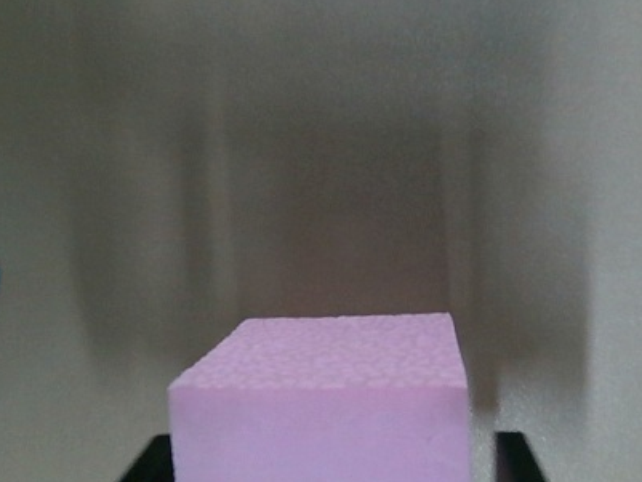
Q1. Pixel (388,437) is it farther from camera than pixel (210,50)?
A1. No

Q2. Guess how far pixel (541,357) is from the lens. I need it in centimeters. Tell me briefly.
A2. The range from the camera to pixel (541,357) is 16.8 centimeters.

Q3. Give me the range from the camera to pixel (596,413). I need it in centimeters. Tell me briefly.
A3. Pixel (596,413) sits 16.7 centimeters from the camera.

